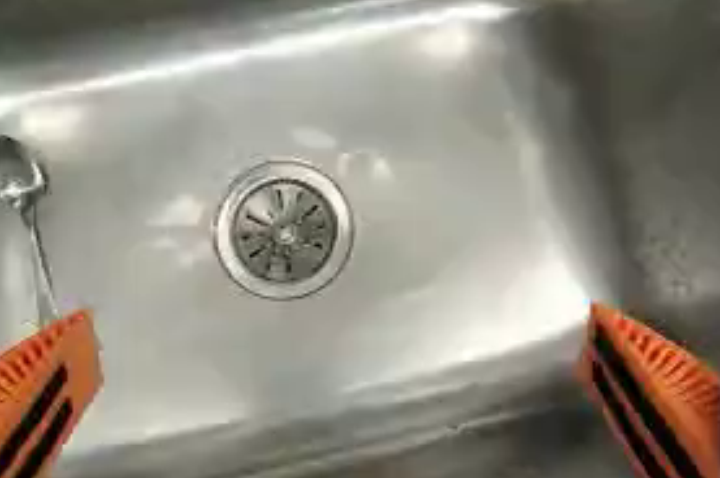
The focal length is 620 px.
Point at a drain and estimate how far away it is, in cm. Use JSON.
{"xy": [282, 235], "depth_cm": 51.4}
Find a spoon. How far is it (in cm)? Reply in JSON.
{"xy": [19, 172], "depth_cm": 49.4}
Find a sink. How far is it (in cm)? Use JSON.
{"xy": [469, 211], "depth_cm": 51.8}
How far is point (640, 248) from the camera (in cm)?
44.9
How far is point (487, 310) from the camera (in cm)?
49.9
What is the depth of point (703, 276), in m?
0.392
